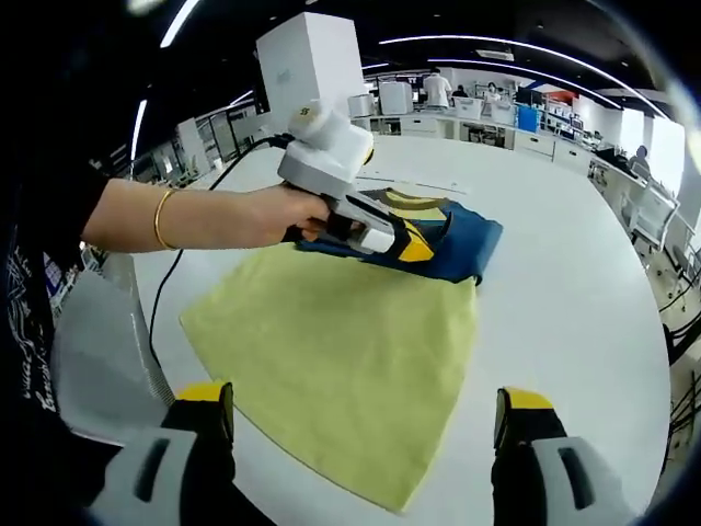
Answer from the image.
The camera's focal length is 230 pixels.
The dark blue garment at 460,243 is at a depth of 28.2 cm.
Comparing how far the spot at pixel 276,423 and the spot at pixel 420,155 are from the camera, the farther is the spot at pixel 420,155.
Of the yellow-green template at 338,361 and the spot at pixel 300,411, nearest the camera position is the spot at pixel 300,411.
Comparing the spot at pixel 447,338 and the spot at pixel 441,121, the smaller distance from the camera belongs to the spot at pixel 447,338.
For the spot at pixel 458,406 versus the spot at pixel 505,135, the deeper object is the spot at pixel 505,135.
